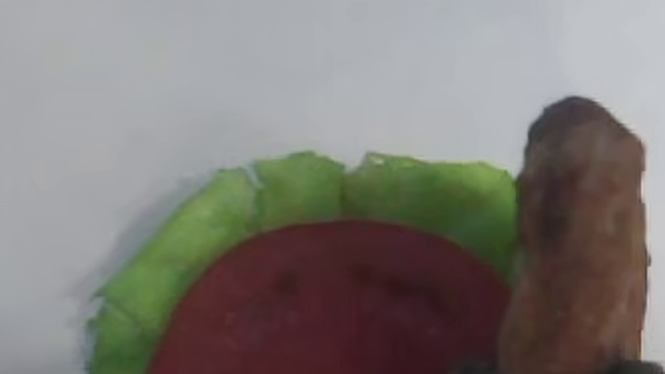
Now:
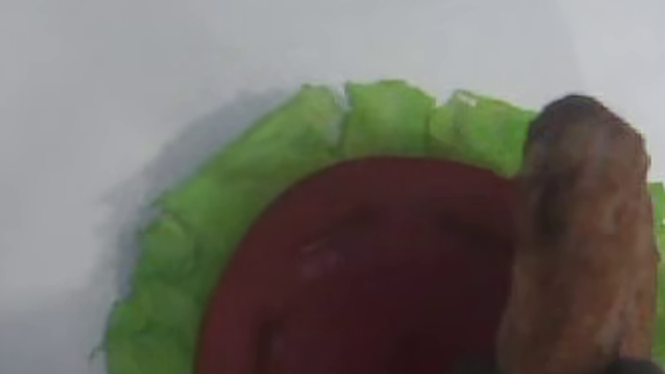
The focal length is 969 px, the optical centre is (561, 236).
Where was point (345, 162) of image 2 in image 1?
[262, 236]
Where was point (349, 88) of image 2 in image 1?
[259, 166]
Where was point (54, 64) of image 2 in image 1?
[9, 175]
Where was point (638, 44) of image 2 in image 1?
[556, 84]
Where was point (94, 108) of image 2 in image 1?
[48, 210]
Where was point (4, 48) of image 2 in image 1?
out of view
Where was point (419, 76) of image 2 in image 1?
[345, 142]
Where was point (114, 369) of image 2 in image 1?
out of view
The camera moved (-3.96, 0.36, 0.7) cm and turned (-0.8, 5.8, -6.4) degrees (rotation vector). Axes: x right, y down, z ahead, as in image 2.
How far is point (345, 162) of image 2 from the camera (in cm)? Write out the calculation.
In image 1: (262, 236)
Lens distortion: small
Without the rotation = (262, 236) rotated by (0.8, -5.8, 6.4) degrees = (154, 182)
Shift in x = 154 - 345 = -191 px
Pixels from centre = 154 - 561 = -407 px
Depth = (focal length · move right - pixels from centre · move ahead) / shift = (969 · (-3.96) - (-407) · 0.7) / (-191) = (-3837.24 - (-284.9)) / (-191) = -3552.34 / (-191) = 18.6 cm
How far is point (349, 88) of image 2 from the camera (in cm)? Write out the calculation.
In image 1: (259, 166)
Lens distortion: small
Without the rotation = (259, 166) rotated by (0.8, -5.8, 6.4) degrees = (158, 109)
Shift in x = 158 - 349 = -191 px
Pixels from centre = 158 - 561 = -403 px
Depth = (focal length · move right - pixels from centre · move ahead) / shift = (969 · (-3.96) - (-403) · 0.7) / (-191) = (-3837.24 - (-282.1)) / (-191) = -3555.14 / (-191) = 18.6 cm
